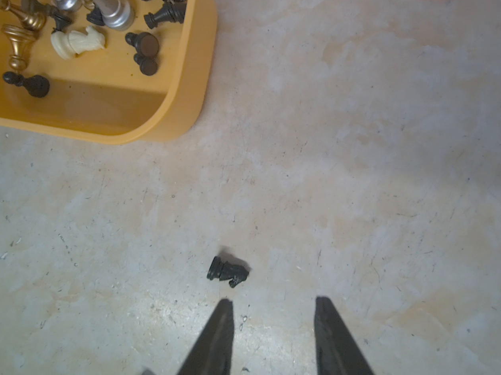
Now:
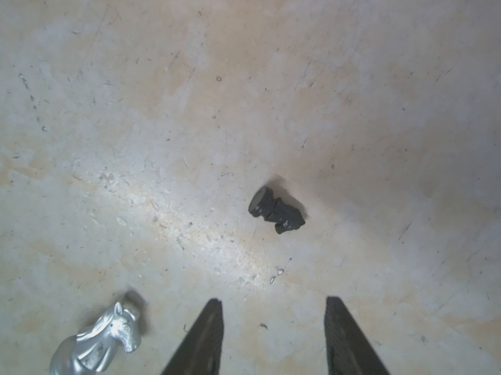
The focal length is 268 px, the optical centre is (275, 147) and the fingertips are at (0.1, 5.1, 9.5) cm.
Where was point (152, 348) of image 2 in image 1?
out of view
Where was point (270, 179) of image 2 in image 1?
[220, 250]
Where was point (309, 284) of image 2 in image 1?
[268, 321]
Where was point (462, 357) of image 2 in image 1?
[402, 347]
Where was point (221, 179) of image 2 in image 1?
[188, 261]
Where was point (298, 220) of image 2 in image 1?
[243, 273]
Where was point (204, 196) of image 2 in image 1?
[180, 277]
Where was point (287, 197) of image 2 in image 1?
[233, 259]
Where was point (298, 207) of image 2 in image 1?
[242, 264]
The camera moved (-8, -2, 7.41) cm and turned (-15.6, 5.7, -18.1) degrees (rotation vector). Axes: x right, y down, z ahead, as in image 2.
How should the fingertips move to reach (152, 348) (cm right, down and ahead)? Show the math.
Same point in image 1: out of view, so can't triangulate
Estimated depth ≈ 17.8 cm
Right of the camera ≈ -8.2 cm
Down from the camera ≈ 12.4 cm
From the fingertips = (right, down, depth) - fingertips = (-8.2, 12.4, 17.8) - (0.1, 5.1, 9.5) = (-8.3, 7.3, 8.3) cm
Between the fingers? no
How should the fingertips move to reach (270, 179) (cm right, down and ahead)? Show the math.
Same point in image 1: (220, 250)
Lens distortion: small
With the camera's turn undone = (220, 250) rotated by (15.6, -5.7, 18.1) degrees = (178, 150)
Shift in x = 178 - 270 = -92 px
Pixels from centre = 178 - 275 = -97 px
Depth = (focal length * move right - pixels from centre * move ahead) / shift = (268 * (-8) - (-97) * 7.41) / (-92) = (-2144 - (-718.77)) / (-92) = -1425.23 / (-92) = 15.5 cm
Right of the camera = (x - centre x) * depth / focal length = (270 - 275) * 15.5 / 268 = -0.3 cm
Down from the camera = (y - centre y) * depth / focal length = (179 - 147) * 15.5 / 268 = 1.9 cm
From the fingertips = (right, down, depth) - fingertips = (-0.3, 1.9, 15.5) - (0.1, 5.1, 9.5) = (-0.4, -3.2, 6.0) cm
Between the fingers? no
